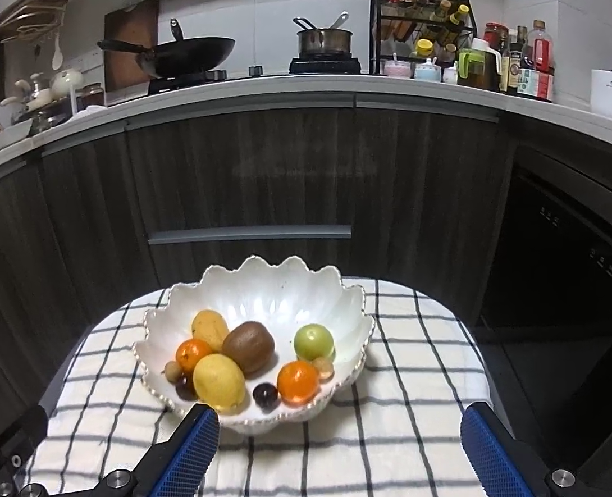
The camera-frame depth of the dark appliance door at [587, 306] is 0.451 meters.
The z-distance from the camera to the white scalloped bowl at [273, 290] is 0.510 meters.
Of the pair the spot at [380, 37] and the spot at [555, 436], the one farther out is the spot at [380, 37].
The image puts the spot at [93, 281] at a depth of 1.040 meters.
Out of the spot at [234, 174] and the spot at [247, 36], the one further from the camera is the spot at [247, 36].
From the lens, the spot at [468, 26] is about 0.922 meters away.
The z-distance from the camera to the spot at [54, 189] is 0.886 meters.
